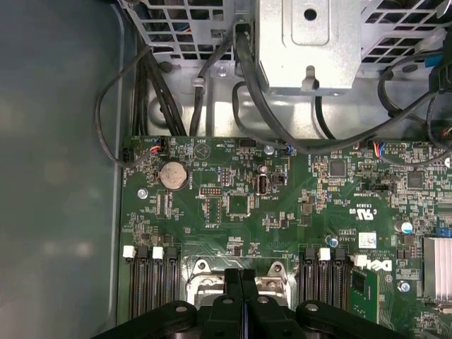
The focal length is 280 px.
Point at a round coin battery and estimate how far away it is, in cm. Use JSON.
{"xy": [173, 174], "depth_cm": 20.6}
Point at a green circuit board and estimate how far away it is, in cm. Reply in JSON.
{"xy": [233, 205], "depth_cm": 21.0}
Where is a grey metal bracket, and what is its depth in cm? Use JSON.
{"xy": [307, 42], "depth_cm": 13.2}
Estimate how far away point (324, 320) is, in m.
0.101
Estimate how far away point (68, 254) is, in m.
0.150
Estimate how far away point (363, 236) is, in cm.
20.6
